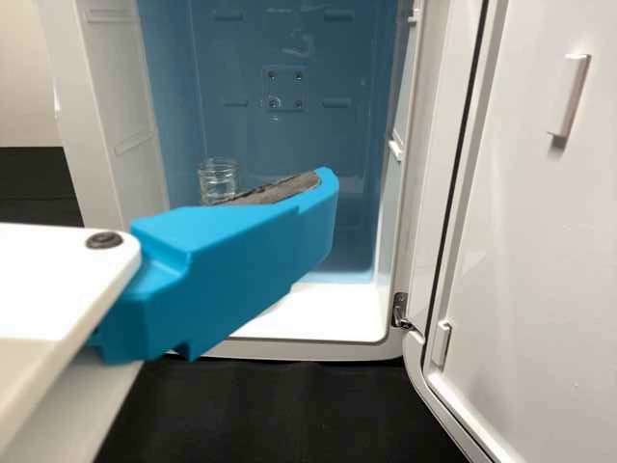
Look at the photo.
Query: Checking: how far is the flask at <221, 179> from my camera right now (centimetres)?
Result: ~34.1 cm
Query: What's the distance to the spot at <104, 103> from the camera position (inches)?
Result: ~11.8 in
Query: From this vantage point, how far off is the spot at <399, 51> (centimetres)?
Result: ~31.6 cm
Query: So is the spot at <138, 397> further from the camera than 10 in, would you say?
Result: yes
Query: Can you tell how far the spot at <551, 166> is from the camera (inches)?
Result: ~7.9 in
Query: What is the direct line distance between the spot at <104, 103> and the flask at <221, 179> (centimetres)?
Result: ~9.7 cm
